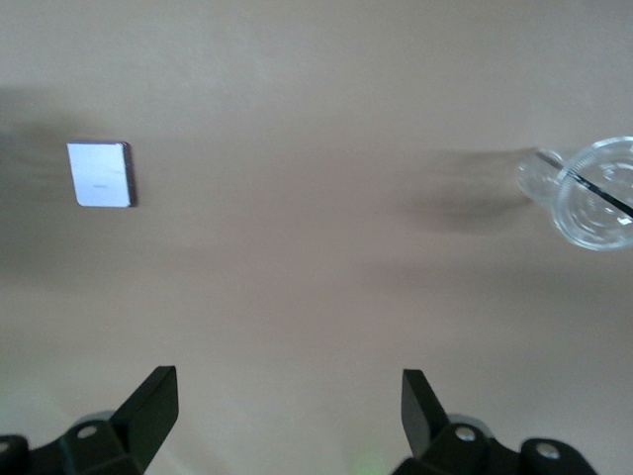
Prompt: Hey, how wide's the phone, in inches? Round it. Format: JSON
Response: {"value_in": 3}

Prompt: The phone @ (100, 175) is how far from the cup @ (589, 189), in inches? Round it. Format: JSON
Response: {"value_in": 22}

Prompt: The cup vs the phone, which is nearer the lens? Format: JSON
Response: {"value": "cup"}

